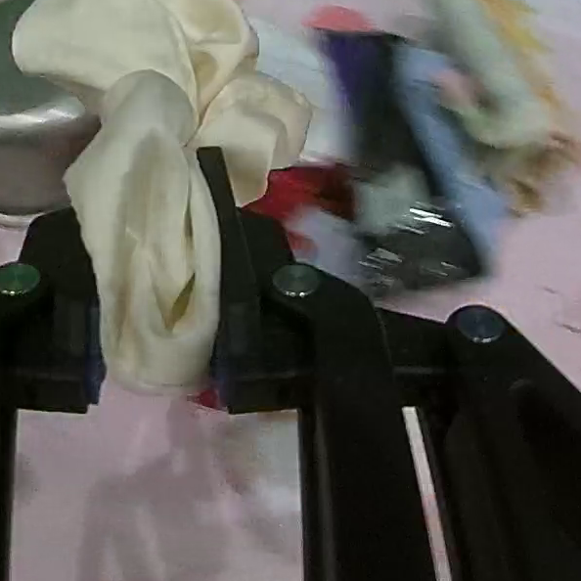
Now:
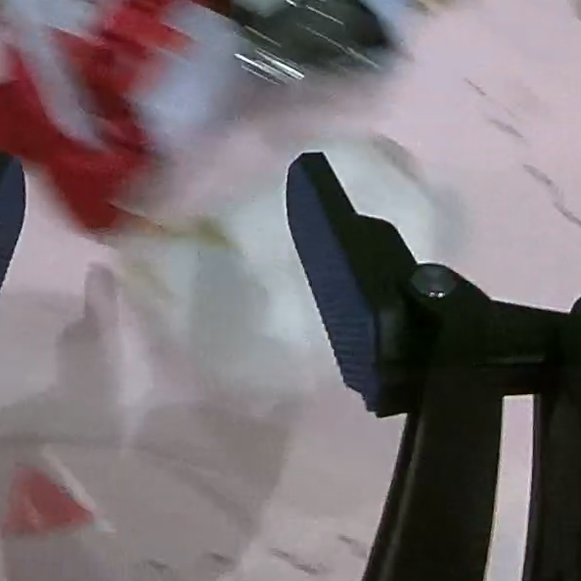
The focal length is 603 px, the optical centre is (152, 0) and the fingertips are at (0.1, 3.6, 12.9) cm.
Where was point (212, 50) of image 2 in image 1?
[328, 252]
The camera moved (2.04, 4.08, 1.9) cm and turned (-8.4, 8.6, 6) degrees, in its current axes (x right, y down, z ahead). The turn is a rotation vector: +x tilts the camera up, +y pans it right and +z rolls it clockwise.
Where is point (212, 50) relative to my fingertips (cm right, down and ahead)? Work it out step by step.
Match in image 1: (328, 252)
Lens distortion: too large to triangulate
Depth ≈ 20.4 cm
Right of the camera = (x − centre x) × depth / focal length = (212 − 152) × 20.4 / 603 = 2.0 cm
Down from the camera = (y − centre y) × depth / focal length = (50 − 0) × 20.4 / 603 = 1.7 cm
From the fingertips = (right, down, depth) − fingertips = (2.0, 1.7, 20.4) − (0.1, 3.6, 12.9) = (1.9, -1.9, 7.5) cm
Between the fingers? no
